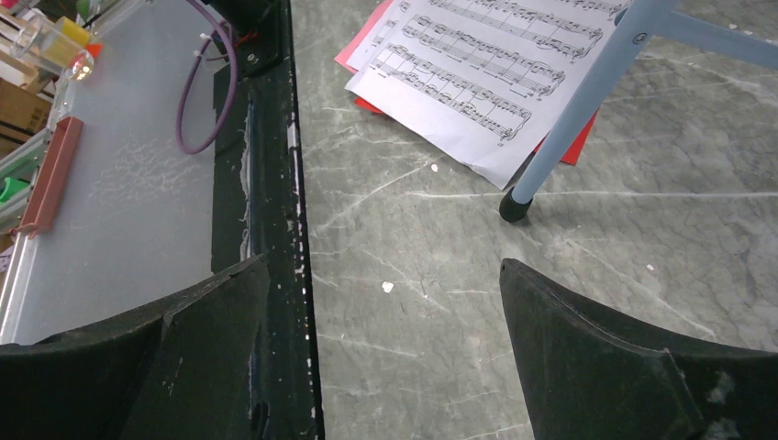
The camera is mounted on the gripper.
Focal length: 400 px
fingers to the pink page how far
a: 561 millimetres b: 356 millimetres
b
